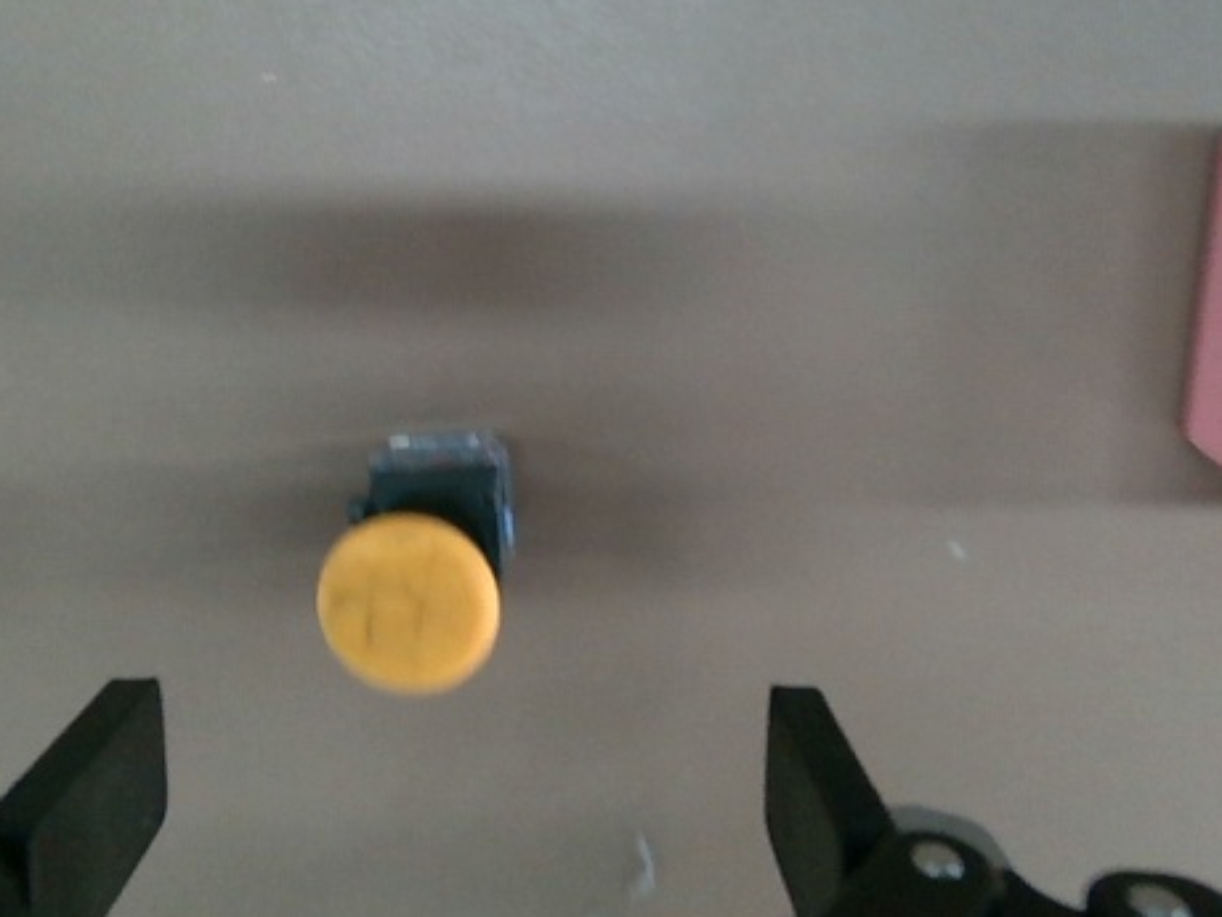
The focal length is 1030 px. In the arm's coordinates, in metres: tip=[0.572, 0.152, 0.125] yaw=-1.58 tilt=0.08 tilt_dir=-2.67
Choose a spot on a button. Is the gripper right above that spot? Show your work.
Button: pixel (407, 599)
Going straight down, the gripper lands at: (479, 579)
Offset right in the image ~ -0.016 m
Offset up in the image ~ -0.003 m
Image right, in the arm's axes = (cos(yaw), sin(yaw)) = (cos(-1.58), sin(-1.58)) = (-0.009, -1.000)
Image up, in the arm's axes = (-sin(yaw), cos(yaw)) = (1.000, -0.009)
Move = offset right * image right + offset up * image up = -0.016 * (-0.009, -1.000) + (-0.003) * (1.000, -0.009) = (-0.003, 0.016) m
Goal = tip + move = (0.572, 0.152) + (-0.003, 0.016) = (0.569, 0.168) m
Length of the move = sqrt((-0.003)**2 + 0.016**2) = 0.016 m
Lined up (within 0.02 m)? 0.016 < 0.02, so yes
